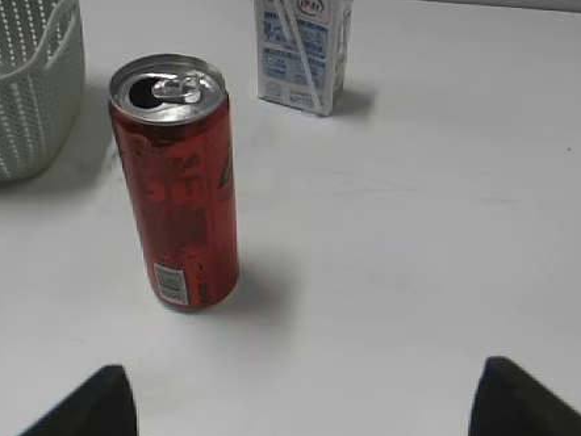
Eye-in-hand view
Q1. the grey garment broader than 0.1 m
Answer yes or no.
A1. I can't answer that: there isn't a grey garment in the photo.

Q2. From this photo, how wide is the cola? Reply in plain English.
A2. Probably around 0.053 m.

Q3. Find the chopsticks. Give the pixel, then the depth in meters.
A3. I can't tell, because I don't see any chopsticks.

